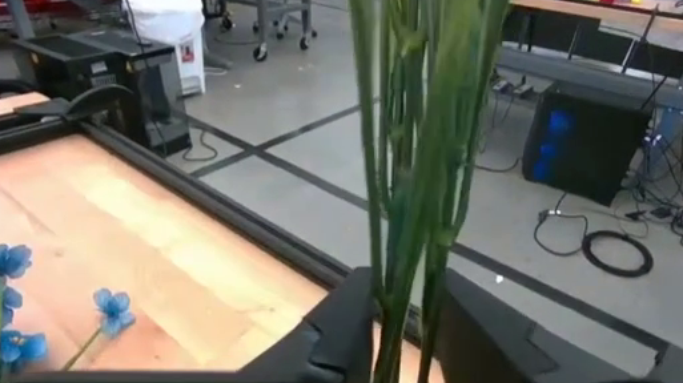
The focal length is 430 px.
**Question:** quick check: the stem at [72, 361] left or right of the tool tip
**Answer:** left

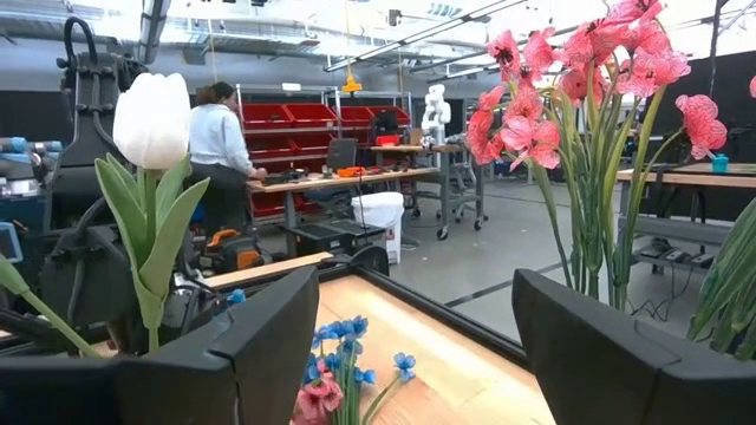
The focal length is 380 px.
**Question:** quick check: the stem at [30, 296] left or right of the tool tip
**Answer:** left

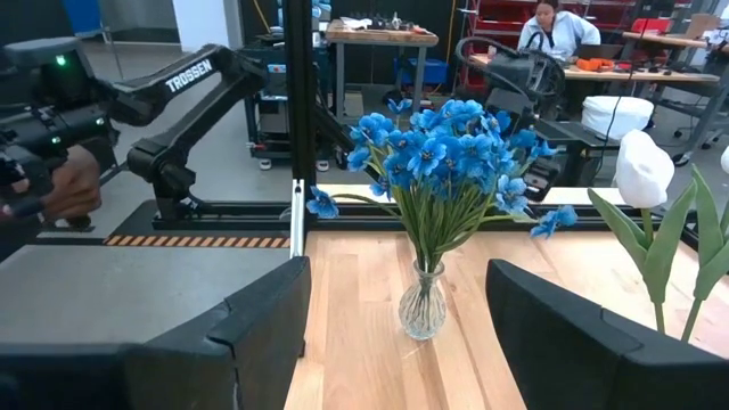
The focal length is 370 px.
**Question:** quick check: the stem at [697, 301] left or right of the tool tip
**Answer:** right

